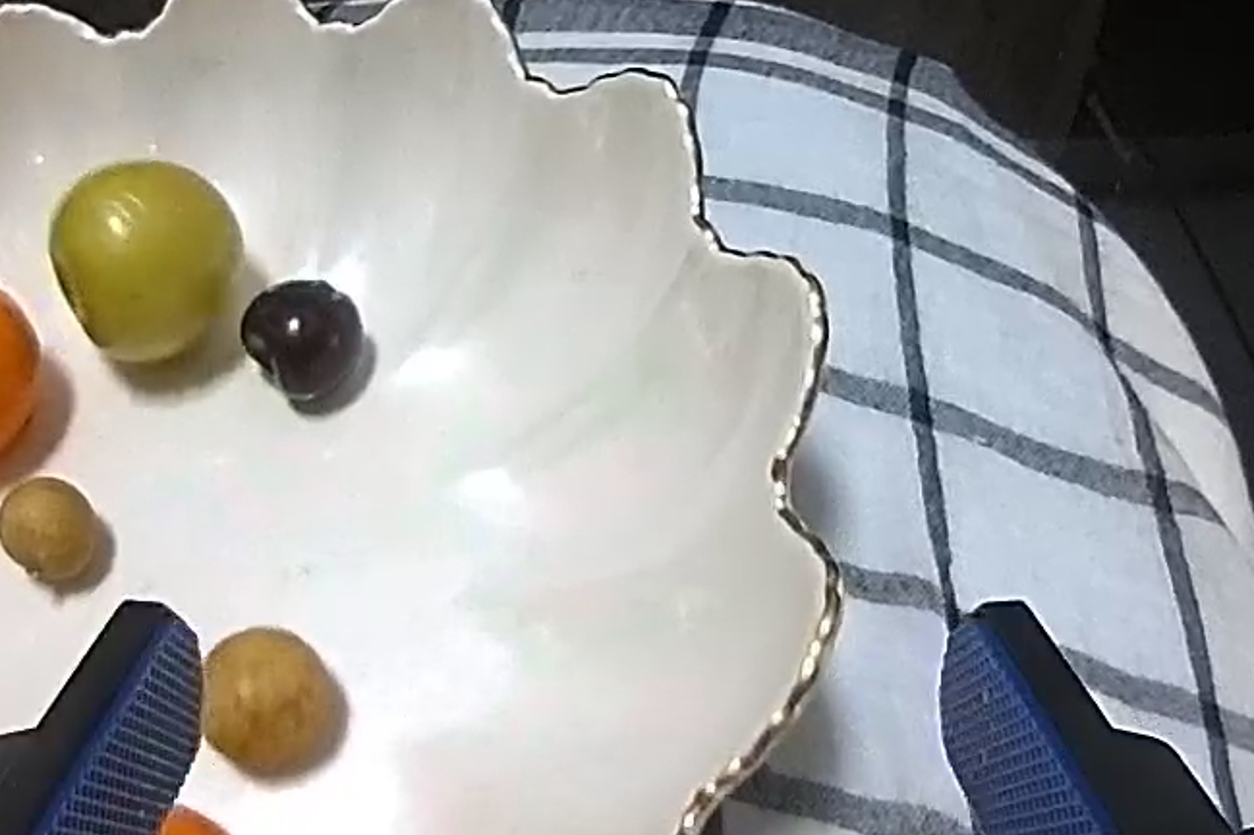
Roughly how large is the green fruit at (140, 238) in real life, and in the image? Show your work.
True span ≈ 4.6 cm
Edges: (104, 166), (193, 344)
Span in pixels = √((193 - 104)² + (344 - 166)²) = 199 px
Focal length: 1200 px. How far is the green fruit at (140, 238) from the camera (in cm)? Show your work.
Depth = focal length · true span / span in pixels = 1200 · 4.6 / 199 = 27.7 cm
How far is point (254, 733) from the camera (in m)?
0.202
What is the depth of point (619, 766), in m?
0.190
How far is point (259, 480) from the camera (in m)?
0.259
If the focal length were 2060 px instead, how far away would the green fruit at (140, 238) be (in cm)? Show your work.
Depth = focal length · true span / span in pixels = 2060 · 4.6 / 199 = 47.6 cm
